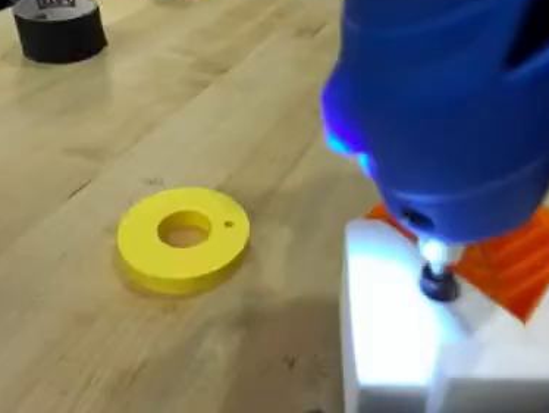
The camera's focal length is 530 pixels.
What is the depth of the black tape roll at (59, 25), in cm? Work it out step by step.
Physical span ~ 8.3 cm
Opposite edges: (19, 36), (100, 17)
Apparent span = sqrt((100 - 19)**2 + (36 - 17)**2) = 83 px
Depth = focal length * physical span / apparent span = 530 * 8.3 / 83 = 53.0 cm
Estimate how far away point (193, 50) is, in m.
0.619
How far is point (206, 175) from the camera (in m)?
0.441
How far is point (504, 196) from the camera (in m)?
0.115
